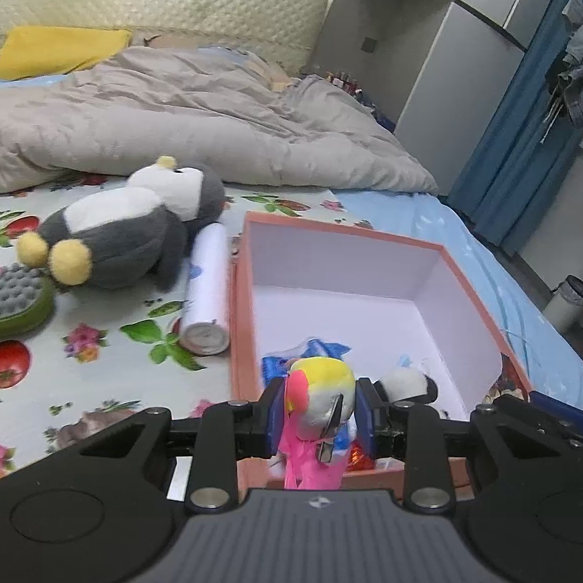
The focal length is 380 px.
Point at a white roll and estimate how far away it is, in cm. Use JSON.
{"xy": [208, 291], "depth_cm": 42.7}
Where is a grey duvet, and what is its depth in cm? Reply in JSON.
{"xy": [173, 121], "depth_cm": 62.9}
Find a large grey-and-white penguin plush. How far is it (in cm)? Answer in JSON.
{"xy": [123, 231], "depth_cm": 37.4}
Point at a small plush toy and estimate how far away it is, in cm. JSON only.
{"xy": [322, 391], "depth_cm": 14.0}
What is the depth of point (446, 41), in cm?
151.8
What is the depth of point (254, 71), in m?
1.01
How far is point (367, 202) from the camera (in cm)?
85.0
